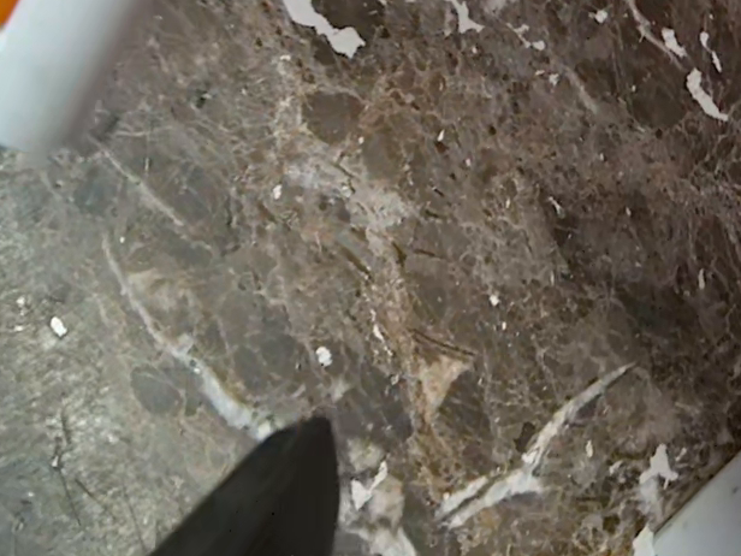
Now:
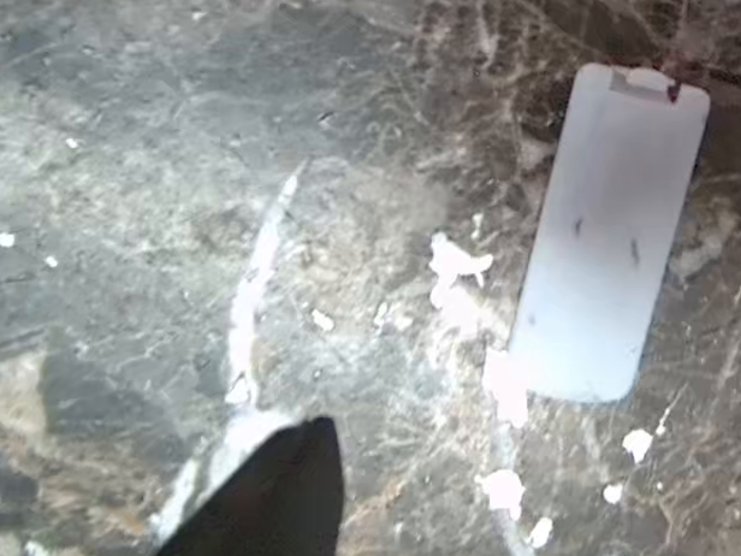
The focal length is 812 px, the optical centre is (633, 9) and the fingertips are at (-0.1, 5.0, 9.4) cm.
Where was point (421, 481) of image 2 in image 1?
out of view
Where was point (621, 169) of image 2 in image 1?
out of view
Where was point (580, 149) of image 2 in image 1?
out of view
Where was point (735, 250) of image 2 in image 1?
out of view
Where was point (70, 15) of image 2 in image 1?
[591, 224]
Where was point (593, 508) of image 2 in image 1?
out of view
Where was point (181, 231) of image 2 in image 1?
[564, 355]
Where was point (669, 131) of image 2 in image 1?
out of view
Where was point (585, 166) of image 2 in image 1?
out of view
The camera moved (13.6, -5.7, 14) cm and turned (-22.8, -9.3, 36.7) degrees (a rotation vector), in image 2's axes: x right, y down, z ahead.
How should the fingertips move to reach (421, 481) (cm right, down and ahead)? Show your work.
Match in image 1: out of view, so can't triangulate
Depth by eye ≈ 15.7 cm
Right of the camera ≈ -4.1 cm
Down from the camera ≈ 8.5 cm
From the fingertips = (right, down, depth) − fingertips = (-4.1, 8.5, 15.7) − (-0.1, 5.0, 9.4) = (-4.0, 3.5, 6.3) cm
Would closing now pinch that exact spot? no
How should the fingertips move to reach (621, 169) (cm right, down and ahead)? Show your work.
Match in image 1: out of view, so can't triangulate
Depth by eye ≈ 14.6 cm
Right of the camera ≈ -0.2 cm
Down from the camera ≈ 2.7 cm
From the fingertips = (right, down, depth) − fingertips = (-0.2, 2.7, 14.6) − (-0.1, 5.0, 9.4) = (-0.1, -2.3, 5.2) cm
Would closing now pinch that exact spot? no
